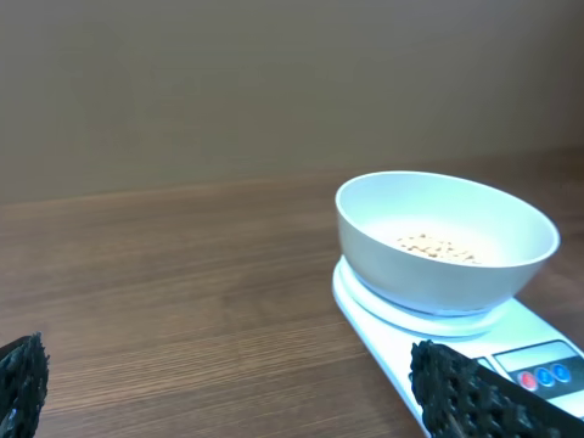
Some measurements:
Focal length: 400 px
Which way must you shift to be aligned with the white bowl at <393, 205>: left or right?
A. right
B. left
A
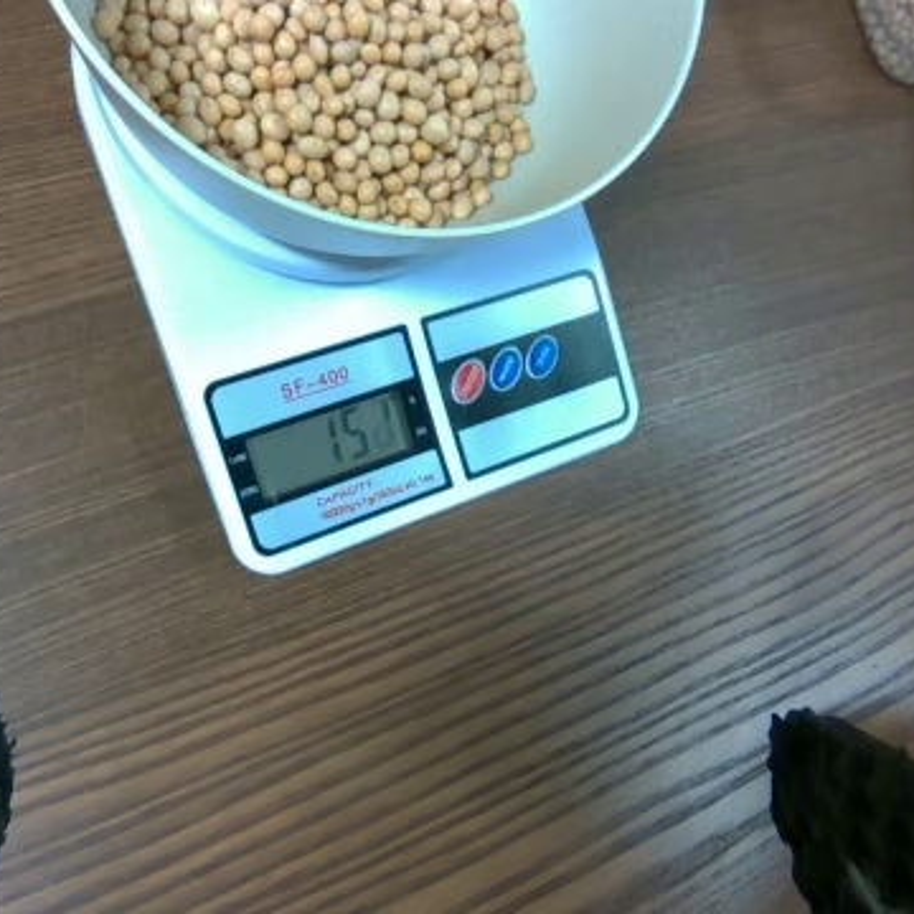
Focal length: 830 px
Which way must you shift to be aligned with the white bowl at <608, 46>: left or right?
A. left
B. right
B
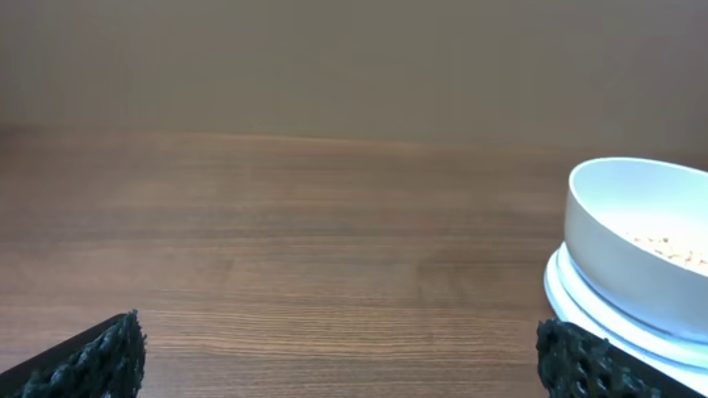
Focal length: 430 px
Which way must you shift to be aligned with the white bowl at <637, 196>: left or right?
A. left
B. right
B
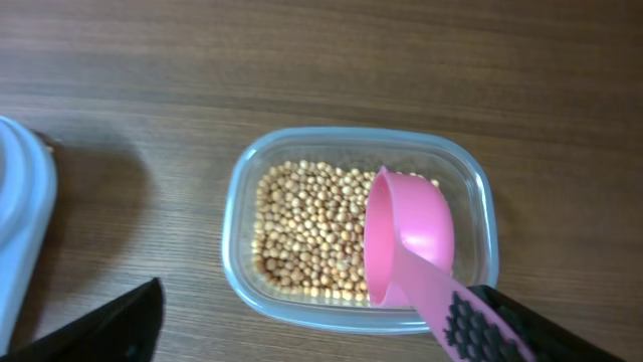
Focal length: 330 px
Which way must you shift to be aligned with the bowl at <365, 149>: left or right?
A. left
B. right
B
